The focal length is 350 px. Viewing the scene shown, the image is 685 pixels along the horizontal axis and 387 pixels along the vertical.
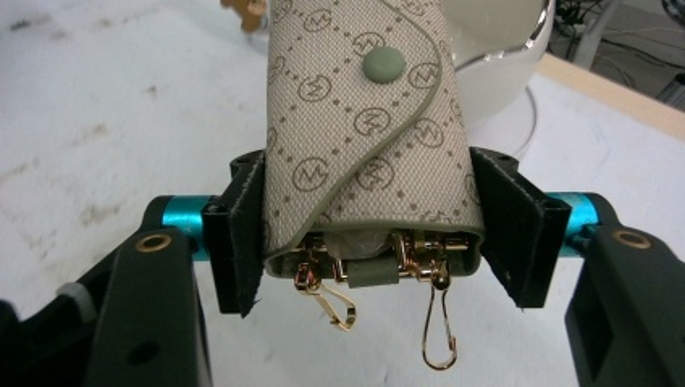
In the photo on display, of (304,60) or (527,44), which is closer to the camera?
(304,60)

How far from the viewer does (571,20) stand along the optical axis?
1.553 meters

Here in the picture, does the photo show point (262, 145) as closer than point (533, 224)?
No

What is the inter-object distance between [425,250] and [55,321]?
8.0cm

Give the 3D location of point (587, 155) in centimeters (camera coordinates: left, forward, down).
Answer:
(-17.9, 25.4, -2.7)

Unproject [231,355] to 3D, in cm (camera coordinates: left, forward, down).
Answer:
(5.2, 16.5, 7.7)

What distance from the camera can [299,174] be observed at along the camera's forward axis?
9.0 cm

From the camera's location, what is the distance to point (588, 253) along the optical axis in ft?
0.241

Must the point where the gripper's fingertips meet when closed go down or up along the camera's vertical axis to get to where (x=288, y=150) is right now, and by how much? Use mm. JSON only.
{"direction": "up", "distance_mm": 18}

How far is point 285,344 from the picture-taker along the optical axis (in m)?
0.170

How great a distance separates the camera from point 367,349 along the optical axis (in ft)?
0.559

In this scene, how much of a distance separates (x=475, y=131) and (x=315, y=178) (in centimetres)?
18.8

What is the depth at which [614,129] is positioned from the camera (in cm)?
27.2

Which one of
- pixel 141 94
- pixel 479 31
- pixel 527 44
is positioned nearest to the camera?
pixel 527 44

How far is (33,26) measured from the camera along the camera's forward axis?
0.322 metres

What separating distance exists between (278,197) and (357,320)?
110 mm

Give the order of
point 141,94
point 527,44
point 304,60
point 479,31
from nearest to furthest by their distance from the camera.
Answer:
point 304,60, point 527,44, point 479,31, point 141,94

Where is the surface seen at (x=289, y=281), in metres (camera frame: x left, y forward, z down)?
(0.028, 0.188, 0.047)

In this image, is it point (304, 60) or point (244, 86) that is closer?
point (304, 60)

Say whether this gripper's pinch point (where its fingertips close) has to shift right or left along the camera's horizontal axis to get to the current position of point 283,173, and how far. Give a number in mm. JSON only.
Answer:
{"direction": "left", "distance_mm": 24}

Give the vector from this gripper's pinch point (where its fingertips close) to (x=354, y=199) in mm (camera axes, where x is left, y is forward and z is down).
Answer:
(6, -25, -5)

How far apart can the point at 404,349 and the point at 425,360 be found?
0.036 feet

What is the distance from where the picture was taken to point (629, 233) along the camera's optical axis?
0.073 meters

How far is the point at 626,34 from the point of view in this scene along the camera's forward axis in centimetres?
156.1

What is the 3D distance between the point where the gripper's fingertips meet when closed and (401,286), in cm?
9.2

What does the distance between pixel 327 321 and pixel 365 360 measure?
0.026 m

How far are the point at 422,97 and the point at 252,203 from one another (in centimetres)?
5.2
